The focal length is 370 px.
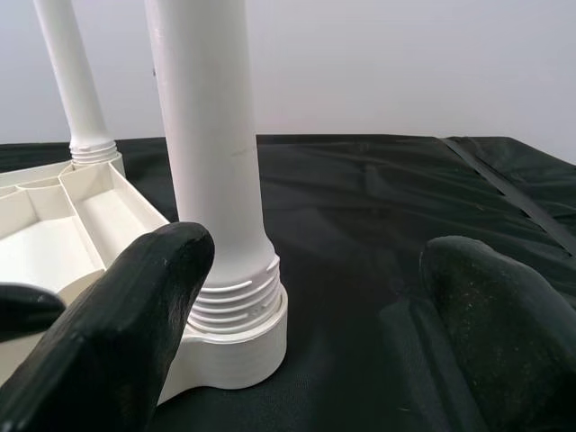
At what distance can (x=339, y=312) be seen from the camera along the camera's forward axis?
242mm

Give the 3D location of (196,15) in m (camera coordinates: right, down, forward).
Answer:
(-0.035, -0.076, 0.139)

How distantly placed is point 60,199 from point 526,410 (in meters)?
0.450

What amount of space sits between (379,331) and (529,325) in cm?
17.3

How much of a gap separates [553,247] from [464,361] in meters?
0.306

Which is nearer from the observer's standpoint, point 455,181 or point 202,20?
point 202,20

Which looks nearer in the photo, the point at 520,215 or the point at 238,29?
the point at 238,29

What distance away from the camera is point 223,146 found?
0.519ft

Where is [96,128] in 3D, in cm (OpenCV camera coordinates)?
(-22.6, -9.9, 43.1)

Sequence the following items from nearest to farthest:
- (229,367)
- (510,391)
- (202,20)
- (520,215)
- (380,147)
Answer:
1. (510,391)
2. (202,20)
3. (229,367)
4. (520,215)
5. (380,147)

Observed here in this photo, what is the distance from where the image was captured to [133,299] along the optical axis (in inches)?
2.42

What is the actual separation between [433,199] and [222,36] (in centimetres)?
34.1

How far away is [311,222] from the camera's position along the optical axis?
1.200 ft

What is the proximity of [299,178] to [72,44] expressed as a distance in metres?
0.297

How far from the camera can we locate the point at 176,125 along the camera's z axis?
0.156 metres

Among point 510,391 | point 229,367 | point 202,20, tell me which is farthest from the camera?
point 229,367

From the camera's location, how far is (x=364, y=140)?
651 mm

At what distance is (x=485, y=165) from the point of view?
52.7cm

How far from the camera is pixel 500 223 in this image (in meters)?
0.362

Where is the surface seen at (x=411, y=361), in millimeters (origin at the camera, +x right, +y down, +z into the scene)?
(70, 84, 203)

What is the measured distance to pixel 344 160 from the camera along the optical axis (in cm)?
54.9

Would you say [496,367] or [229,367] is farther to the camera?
[229,367]

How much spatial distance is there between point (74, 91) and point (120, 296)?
1.423 ft
